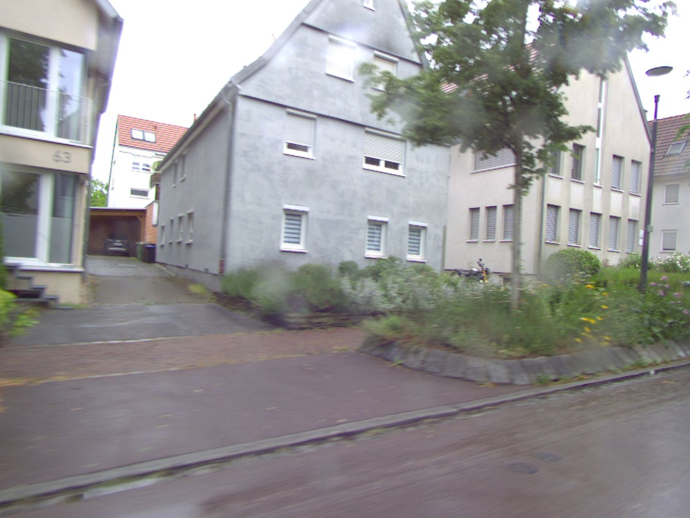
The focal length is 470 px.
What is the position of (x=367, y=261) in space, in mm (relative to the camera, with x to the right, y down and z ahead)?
(597, 63, 12924)

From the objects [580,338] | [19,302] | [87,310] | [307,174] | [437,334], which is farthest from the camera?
[307,174]

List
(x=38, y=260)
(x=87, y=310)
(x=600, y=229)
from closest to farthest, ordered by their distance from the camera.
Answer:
(x=87, y=310) → (x=38, y=260) → (x=600, y=229)

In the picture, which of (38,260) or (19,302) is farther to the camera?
(38,260)

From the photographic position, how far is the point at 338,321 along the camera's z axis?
30.4 ft

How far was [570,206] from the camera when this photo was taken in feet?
70.0

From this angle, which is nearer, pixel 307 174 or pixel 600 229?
pixel 307 174

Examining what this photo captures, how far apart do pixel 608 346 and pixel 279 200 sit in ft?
29.0

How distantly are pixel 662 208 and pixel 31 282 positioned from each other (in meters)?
31.6

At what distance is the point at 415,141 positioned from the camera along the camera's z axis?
767 cm

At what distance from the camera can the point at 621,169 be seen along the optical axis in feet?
75.8

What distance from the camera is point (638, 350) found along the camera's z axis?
23.7ft

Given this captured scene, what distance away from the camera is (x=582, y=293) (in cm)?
793

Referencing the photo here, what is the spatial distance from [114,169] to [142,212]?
1013 centimetres

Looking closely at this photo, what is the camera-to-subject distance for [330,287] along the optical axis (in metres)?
9.57

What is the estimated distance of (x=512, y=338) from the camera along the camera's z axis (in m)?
6.30

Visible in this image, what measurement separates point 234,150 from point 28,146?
15.4 feet

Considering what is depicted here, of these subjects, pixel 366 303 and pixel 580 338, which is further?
pixel 366 303

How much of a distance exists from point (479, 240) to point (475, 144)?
1340 cm

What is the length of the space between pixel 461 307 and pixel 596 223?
18.3 m

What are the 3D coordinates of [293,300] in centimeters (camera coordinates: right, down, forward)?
(-103, 79, 932)

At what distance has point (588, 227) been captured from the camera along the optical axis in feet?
72.2

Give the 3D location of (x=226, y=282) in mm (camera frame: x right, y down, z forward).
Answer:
(-2961, 551, 11596)
